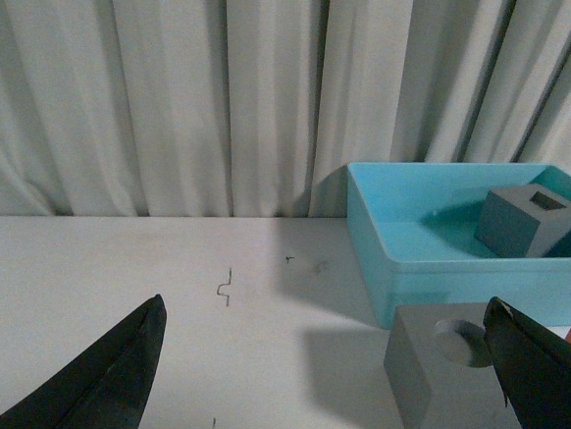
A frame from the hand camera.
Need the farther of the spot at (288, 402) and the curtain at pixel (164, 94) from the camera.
curtain at pixel (164, 94)
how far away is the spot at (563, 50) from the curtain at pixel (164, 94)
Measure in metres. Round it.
0.53
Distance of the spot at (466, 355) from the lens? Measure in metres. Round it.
0.33
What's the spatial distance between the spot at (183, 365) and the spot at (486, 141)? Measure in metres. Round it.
0.51
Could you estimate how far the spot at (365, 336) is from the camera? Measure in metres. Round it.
0.43
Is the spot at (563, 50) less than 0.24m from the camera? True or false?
False
